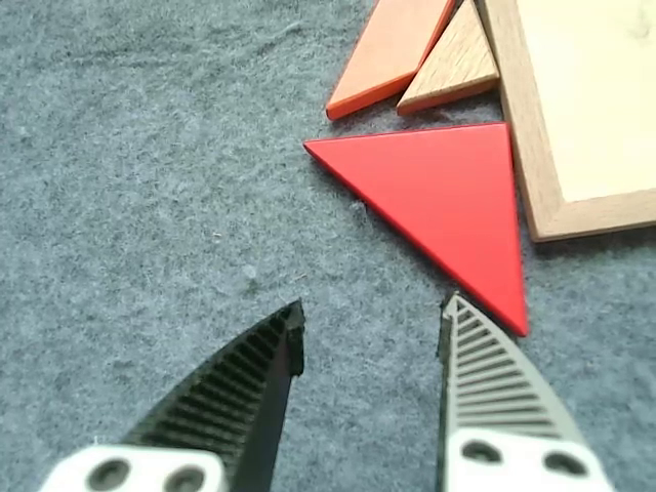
Query: Of the two, the spot at pixel (62,178) and the red triangle at (441,205), which is closest to the camera?
Result: The red triangle at (441,205), by the look of it.
Query: How far back from the lens is the spot at pixel (501,391)?
Result: I'd say 9.1 cm.
Query: Q: distance between the red triangle at (441,205) and the spot at pixel (116,126)?
Result: approx 13.6 cm
Query: Where along the depth axis is the spot at pixel (579,281), counting from the camera?
Result: Its depth is about 14.2 cm.
Query: How far does the camera sit from the spot at pixel (116,126)?
Result: The spot at pixel (116,126) sits about 19.1 cm away.
